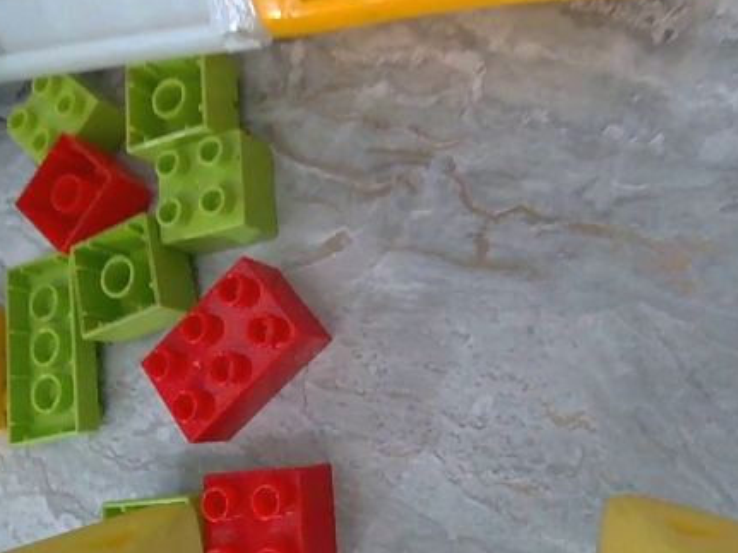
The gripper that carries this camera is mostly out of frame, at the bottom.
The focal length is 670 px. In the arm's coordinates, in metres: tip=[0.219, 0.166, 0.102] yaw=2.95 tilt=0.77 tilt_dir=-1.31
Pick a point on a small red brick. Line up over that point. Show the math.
Small red brick: pixel (267, 526)
Going straight down, the gripper lands at: (532, 487)
Offset right in the image ≈ -0.068 m
Offset up in the image ≈ -0.009 m
Image right, in the arm's axes = (cos(yaw), sin(yaw)) = (cos(2.95), sin(2.95)) = (-0.982, 0.190)
Image up, in the arm's axes = (-sin(yaw), cos(yaw)) = (-0.190, -0.982)
Move = offset right * image right + offset up * image up = -0.068 * (-0.982, 0.190) + (-0.009) * (-0.190, -0.982) = (0.068, -0.004) m
Target = tip + move = (0.219, 0.166) + (0.068, -0.004) = (0.287, 0.162) m
Length of the move = sqrt(0.068^2 + (-0.004)^2) = 0.068 m
Lined up already (within 0.02 m)? 0.068 >= 0.02, so no
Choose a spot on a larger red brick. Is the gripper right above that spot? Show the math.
Larger red brick: pixel (237, 350)
Going straight down, the gripper lands at: (532, 487)
Offset right in the image ≈ -0.078 m
Offset up in the image ≈ 0.039 m
Image right, in the arm's axes = (cos(yaw), sin(yaw)) = (cos(2.95), sin(2.95)) = (-0.982, 0.190)
Image up, in the arm's axes = (-sin(yaw), cos(yaw)) = (-0.190, -0.982)
Move = offset right * image right + offset up * image up = -0.078 * (-0.982, 0.190) + 0.039 * (-0.190, -0.982) = (0.069, -0.053) m
Target = tip + move = (0.219, 0.166) + (0.069, -0.053) = (0.288, 0.113) m
Length of the move = sqrt(0.069^2 + (-0.053)^2) = 0.087 m
Lined up (within 0.02 m)? 0.087 >= 0.02, so no
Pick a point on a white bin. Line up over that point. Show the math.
White bin: pixel (83, 14)
Going straight down, the gripper lands at: (532, 487)
Offset right in the image ≈ -0.125 m
Offset up in the image ≈ 0.147 m
Image right, in the arm's axes = (cos(yaw), sin(yaw)) = (cos(2.95), sin(2.95)) = (-0.982, 0.190)
Image up, in the arm's axes = (-sin(yaw), cos(yaw)) = (-0.190, -0.982)
Move = offset right * image right + offset up * image up = -0.125 * (-0.982, 0.190) + 0.147 * (-0.190, -0.982) = (0.095, -0.168) m
Target = tip + move = (0.219, 0.166) + (0.095, -0.168) = (0.314, -0.002) m
Length of the move = sqrt(0.095^2 + (-0.168)^2) = 0.193 m
Lined up already (within 0.02 m)? 0.193 >= 0.02, so no
